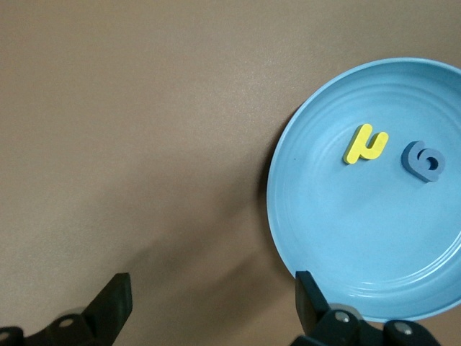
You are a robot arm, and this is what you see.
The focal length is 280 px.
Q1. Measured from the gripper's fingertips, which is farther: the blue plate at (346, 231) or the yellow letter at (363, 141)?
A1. the yellow letter

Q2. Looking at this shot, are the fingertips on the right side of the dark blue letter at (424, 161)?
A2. no

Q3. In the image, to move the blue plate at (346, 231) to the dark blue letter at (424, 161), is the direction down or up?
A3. up

